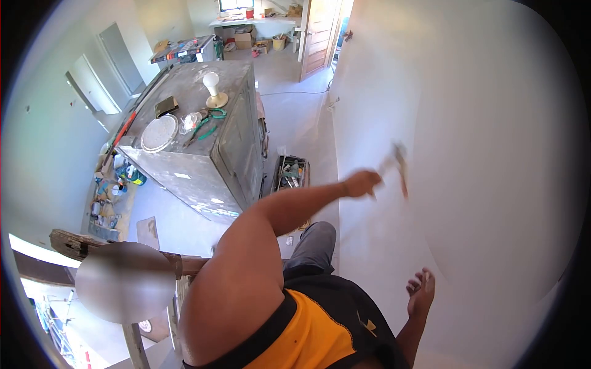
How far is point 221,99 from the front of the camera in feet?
2.477

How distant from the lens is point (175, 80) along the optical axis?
0.840 meters

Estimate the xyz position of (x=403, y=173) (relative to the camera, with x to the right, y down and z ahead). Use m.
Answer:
(0.288, -0.026, 0.410)

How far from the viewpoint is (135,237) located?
2219mm

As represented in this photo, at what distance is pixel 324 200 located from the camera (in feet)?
1.259

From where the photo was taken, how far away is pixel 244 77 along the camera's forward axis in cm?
87.1

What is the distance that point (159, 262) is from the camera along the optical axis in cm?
14.7

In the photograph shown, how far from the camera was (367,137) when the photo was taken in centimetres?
182.1

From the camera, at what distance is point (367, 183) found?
1.412ft

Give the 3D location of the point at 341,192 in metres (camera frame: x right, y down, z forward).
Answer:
(0.118, 0.018, 0.401)

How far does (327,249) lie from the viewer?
0.626 metres

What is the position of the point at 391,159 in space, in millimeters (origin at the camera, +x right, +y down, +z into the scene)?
(255, -60, 412)
